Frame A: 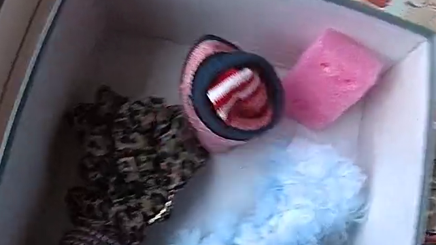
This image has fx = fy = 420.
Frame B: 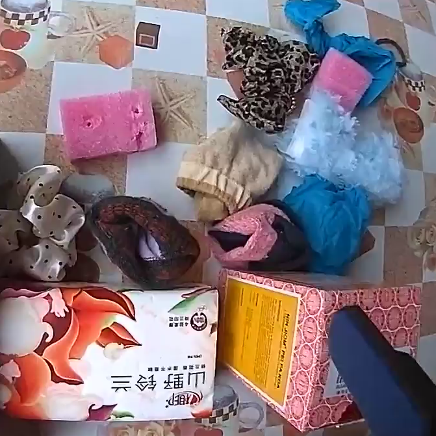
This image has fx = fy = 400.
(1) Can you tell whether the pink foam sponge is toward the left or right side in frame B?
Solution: left
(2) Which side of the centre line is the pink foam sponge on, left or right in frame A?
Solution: right
